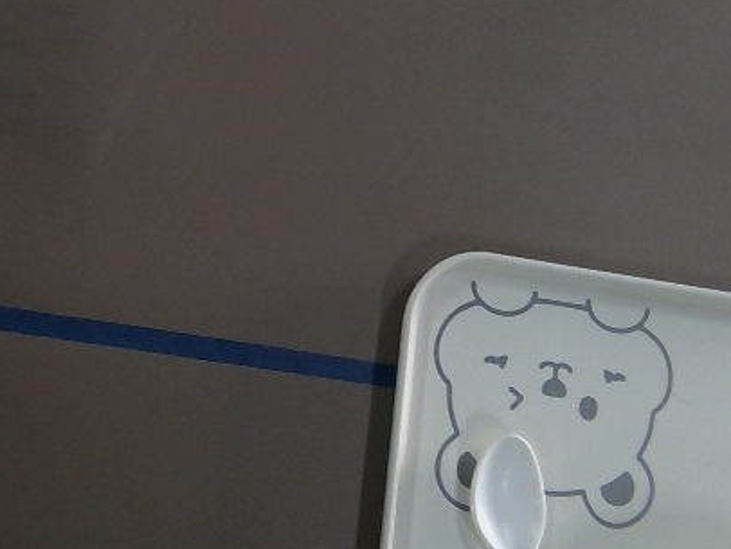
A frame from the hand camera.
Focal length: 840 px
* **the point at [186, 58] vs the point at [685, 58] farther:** the point at [685, 58]
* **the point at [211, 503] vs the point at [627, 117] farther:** the point at [627, 117]
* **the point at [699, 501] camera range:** 40.0 centimeters
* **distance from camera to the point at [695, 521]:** 39.9 centimeters
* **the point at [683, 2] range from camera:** 42.0 centimeters
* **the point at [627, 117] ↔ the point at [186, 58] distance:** 20.9 centimeters
